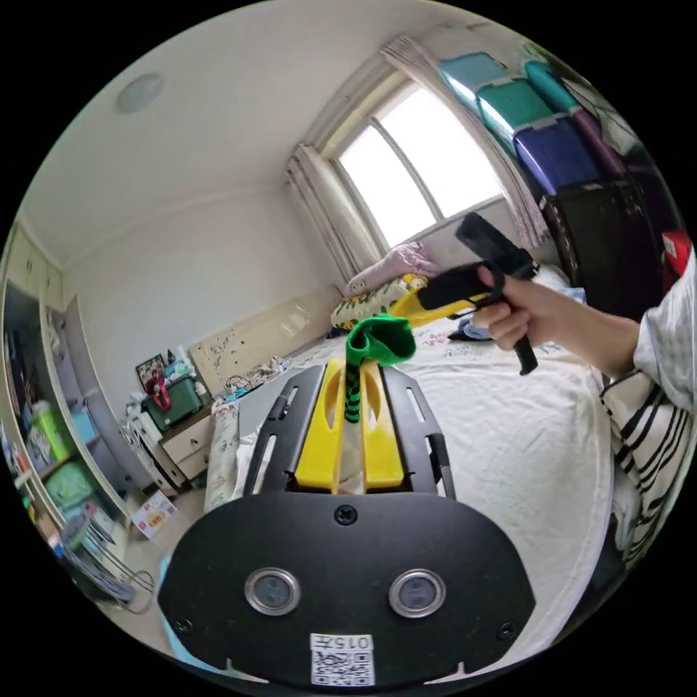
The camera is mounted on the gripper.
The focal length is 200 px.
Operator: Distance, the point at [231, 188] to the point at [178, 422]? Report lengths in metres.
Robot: Looks like 4.18 metres.
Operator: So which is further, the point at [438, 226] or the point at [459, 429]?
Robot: The point at [438, 226], by depth.
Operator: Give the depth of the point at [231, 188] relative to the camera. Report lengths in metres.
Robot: Depth: 2.74 metres.
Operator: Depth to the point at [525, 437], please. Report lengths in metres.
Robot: 0.25 metres from the camera.
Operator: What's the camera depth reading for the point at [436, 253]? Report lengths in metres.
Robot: Around 2.33 metres.
